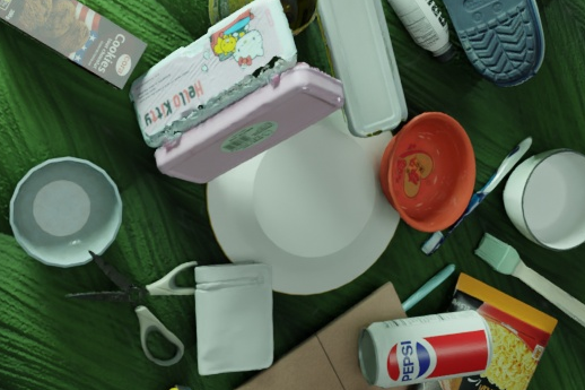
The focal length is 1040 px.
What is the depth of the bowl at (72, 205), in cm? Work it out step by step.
Opposite edges: (8, 212), (123, 212)
Physical size: about 11.1 cm
Apparent size = 123 - 8 = 115 px
Distance from the camera = focal length * physical size / apparent size = 1040 * 11.1 / 115 = 100.4 cm
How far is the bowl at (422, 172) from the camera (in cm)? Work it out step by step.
Opposite edges: (429, 111), (429, 233)
Physical size: about 13.3 cm
Apparent size = 233 - 111 = 122 px
Distance from the camera = focal length * physical size / apparent size = 1040 * 13.3 / 122 = 113.4 cm
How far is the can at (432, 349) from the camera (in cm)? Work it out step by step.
Opposite edges: (358, 359), (491, 338)
Physical size: about 14.5 cm
Apparent size = sqrt((491 - 358)^2 + (359 - 338)^2) = 135 px
Distance from the camera = focal length * physical size / apparent size = 1040 * 14.5 / 135 = 111.7 cm
